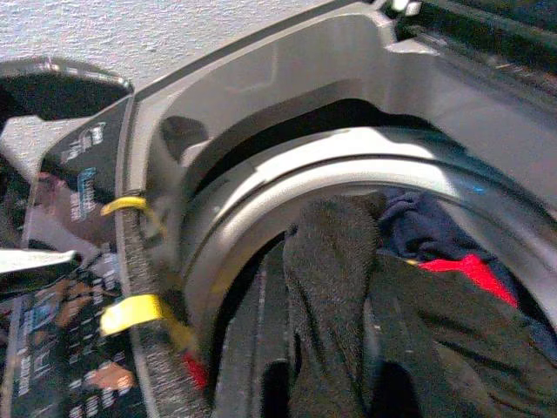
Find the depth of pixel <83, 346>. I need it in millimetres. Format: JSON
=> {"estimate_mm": 174}
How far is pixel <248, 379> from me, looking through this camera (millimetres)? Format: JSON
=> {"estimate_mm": 62}
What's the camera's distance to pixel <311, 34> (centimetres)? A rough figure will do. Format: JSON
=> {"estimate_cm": 35}
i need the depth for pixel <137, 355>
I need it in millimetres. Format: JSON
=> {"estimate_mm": 162}
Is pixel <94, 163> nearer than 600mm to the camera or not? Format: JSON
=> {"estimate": true}
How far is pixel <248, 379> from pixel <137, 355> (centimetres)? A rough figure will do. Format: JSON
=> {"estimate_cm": 12}
